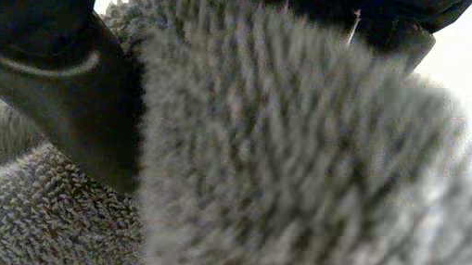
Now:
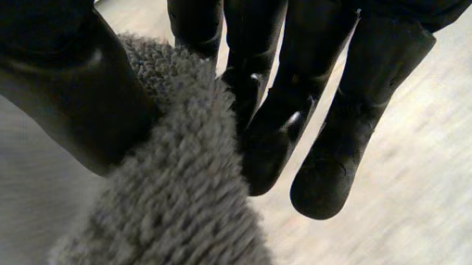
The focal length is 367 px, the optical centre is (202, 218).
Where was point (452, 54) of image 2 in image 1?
out of view
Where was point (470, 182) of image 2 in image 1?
out of view
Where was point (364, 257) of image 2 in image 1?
out of view
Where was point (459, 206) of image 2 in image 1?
out of view
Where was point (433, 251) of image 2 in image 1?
out of view
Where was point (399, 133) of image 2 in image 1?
out of view
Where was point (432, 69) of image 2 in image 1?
out of view
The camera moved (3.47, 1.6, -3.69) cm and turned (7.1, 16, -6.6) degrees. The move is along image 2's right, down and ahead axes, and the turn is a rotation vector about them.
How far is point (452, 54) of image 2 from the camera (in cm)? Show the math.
Same point in image 1: out of view, so can't triangulate
Estimated depth ~ 54.6 cm
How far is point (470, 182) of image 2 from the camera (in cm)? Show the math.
Same point in image 1: out of view, so can't triangulate
Estimated depth ~ 53.8 cm
